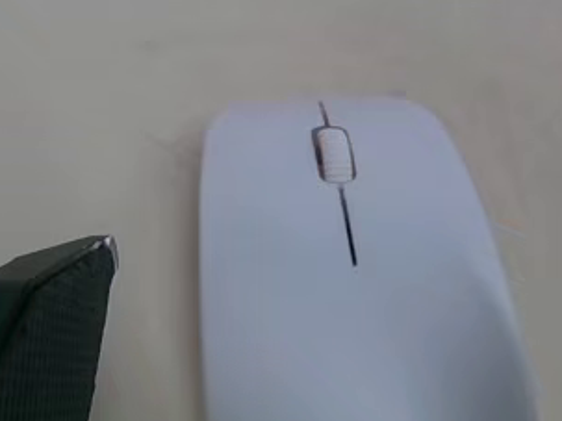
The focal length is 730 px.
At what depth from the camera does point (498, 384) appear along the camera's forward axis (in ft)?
0.374

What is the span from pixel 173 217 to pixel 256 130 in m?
0.026

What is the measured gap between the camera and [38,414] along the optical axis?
0.073m

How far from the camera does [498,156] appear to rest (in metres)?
0.175

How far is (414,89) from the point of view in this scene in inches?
7.48

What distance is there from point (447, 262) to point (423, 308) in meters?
0.011

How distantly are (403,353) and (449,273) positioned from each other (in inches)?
0.70

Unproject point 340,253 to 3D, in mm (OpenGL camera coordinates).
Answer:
(11, -8, -132)

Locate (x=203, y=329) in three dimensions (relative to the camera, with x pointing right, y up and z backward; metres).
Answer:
(-0.013, -0.020, -0.125)

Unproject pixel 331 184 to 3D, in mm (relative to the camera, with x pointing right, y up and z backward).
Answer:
(10, 5, -143)

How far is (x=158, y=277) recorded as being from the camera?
5.80 inches

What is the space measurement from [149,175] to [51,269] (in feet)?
0.283

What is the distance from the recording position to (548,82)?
0.193 meters

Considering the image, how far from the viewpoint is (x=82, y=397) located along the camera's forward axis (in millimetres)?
87

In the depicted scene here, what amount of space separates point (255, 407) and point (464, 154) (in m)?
0.088

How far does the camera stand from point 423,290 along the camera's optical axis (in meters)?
0.126

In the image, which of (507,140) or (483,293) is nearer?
(483,293)

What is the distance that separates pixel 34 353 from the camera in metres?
0.073

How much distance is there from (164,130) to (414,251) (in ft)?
0.243
